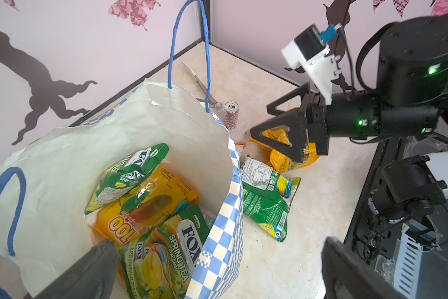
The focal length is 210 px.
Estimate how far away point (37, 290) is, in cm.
18.4
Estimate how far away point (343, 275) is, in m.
0.080
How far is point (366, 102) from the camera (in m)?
0.262
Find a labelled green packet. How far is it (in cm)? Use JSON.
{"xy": [129, 172], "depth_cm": 35.1}
